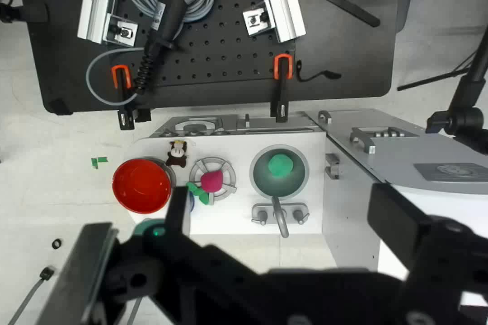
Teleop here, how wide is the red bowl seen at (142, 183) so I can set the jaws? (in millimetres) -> 157 millimetres.
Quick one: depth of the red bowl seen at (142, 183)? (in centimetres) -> 93.9 centimetres.
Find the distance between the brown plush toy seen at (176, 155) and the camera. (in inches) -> 35.3 inches.
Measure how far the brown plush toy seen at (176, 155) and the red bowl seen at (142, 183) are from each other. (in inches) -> 5.4 inches.
